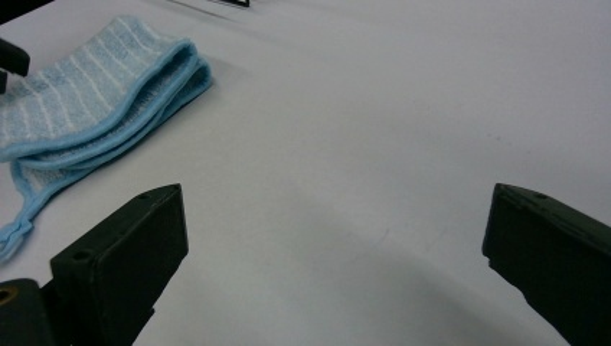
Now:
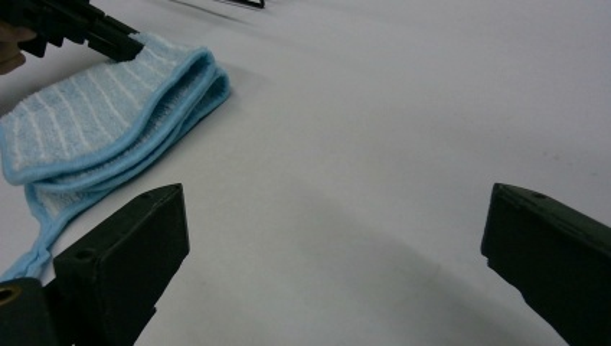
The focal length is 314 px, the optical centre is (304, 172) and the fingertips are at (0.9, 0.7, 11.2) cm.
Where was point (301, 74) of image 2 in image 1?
[281, 66]
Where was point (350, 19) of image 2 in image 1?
[331, 18]
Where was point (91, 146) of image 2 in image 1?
[76, 127]
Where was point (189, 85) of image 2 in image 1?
[172, 74]
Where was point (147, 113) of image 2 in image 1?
[130, 98]
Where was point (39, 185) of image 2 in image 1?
[24, 161]
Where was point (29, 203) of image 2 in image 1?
[14, 179]
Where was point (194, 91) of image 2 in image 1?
[177, 79]
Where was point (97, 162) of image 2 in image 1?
[80, 141]
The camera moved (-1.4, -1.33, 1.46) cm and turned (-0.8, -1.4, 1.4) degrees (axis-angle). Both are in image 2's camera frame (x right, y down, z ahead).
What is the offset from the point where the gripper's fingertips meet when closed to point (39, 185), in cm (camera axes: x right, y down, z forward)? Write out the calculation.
Match in image 1: (24, 161)
Lens distortion: small
Without the rotation = (24, 161) rotated by (0.8, 1.4, -1.4) degrees = (37, 163)
Parallax in y = 163 - 185 = -22 px
Pixels from centre = 163 - 172 = -9 px
Depth = (focal length · move down - pixels from centre · move ahead) / parallax = (314 · (-1.33) - (-9) · 1.46) / (-22) = (-417.62 - (-13.14)) / (-22) = -404.48 / (-22) = 18.4 cm
Right of the camera ≈ -15.7 cm
Down from the camera ≈ 0.7 cm
From the fingertips = (right, down, depth) - fingertips = (-15.7, 0.7, 18.4) - (0.9, 0.7, 11.2) = (-16.6, 0.0, 7.2) cm
Is that point where the fingertips would close? no
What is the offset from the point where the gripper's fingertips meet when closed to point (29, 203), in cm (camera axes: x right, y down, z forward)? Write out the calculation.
Match in image 1: (14, 179)
Lens distortion: small
Without the rotation = (14, 179) rotated by (0.8, 1.4, -1.4) degrees = (28, 181)
Parallax in y = 181 - 203 = -22 px
Pixels from centre = 181 - 172 = 9 px
Depth = (focal length · move down - pixels from centre · move ahead) / parallax = (314 · (-1.33) - 9 · 1.46) / (-22) = (-417.62 - 13.14) / (-22) = -430.76 / (-22) = 19.6 cm
Right of the camera ≈ -17.4 cm
Down from the camera ≈ 2.0 cm
From the fingertips = (right, down, depth) - fingertips = (-17.4, 2.0, 19.6) - (0.9, 0.7, 11.2) = (-18.3, 1.3, 8.4) cm
Is that point where the fingertips would close? no
